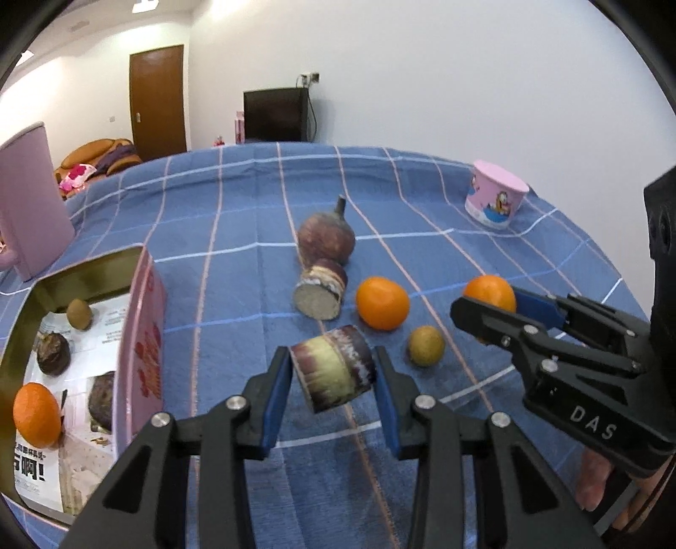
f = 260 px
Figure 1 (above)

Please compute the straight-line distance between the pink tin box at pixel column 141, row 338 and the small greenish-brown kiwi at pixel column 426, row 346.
roughly 17.2 cm

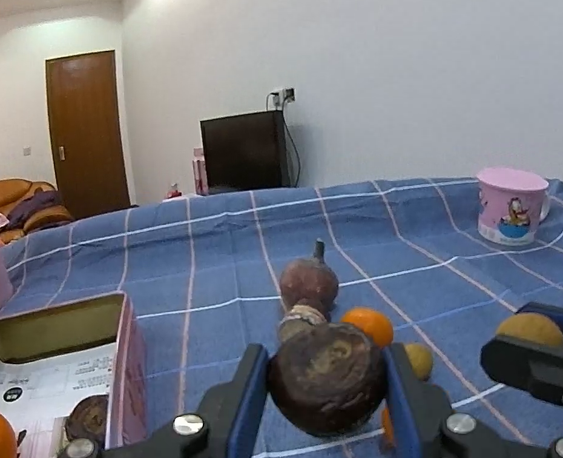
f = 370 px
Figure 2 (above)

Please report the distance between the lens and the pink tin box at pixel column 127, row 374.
roughly 19.3 cm

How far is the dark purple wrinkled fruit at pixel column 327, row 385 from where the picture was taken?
roughly 9.8 cm

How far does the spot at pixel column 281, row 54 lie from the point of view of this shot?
roughly 175.2 cm

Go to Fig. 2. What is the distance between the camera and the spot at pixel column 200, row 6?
roughly 227.2 cm

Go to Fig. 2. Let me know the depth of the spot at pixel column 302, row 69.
roughly 165.6 cm

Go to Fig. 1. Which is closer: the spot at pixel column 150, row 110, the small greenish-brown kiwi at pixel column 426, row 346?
the small greenish-brown kiwi at pixel column 426, row 346

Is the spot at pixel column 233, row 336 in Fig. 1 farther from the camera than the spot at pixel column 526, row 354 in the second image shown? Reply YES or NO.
YES

